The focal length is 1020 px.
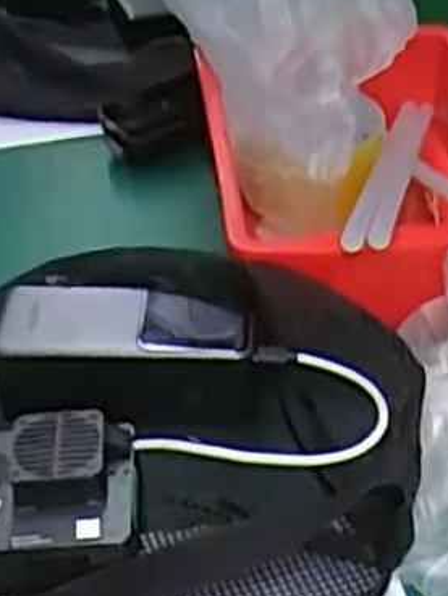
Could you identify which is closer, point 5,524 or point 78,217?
point 5,524

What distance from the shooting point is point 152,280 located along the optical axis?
0.532 m

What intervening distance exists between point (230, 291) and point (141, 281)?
46mm

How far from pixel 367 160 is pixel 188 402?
182 mm

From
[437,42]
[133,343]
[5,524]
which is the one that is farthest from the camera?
[437,42]

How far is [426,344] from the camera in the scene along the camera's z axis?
1.744 feet

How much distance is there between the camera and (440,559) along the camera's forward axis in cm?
44.3

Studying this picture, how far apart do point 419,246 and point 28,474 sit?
23.3cm

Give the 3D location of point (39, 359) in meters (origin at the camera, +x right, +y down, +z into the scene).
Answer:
(-0.090, 0.030, 0.501)

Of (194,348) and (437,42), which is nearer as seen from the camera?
(194,348)

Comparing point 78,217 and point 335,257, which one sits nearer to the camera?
point 335,257

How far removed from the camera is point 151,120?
2.576ft

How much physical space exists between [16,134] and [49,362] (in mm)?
301

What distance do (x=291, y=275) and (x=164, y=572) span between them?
0.562 feet

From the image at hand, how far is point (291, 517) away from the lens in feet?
1.444

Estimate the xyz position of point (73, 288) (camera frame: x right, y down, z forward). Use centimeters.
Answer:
(-7.8, -0.5, 53.2)

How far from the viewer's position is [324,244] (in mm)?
517

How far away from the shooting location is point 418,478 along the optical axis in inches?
17.50

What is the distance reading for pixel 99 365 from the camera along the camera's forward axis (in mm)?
499

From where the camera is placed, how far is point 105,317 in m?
0.510

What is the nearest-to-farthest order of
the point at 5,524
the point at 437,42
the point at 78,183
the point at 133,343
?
the point at 5,524 → the point at 133,343 → the point at 437,42 → the point at 78,183

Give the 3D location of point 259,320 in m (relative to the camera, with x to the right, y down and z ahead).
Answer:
(0.019, 0.012, 0.536)

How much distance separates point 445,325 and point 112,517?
0.657 feet
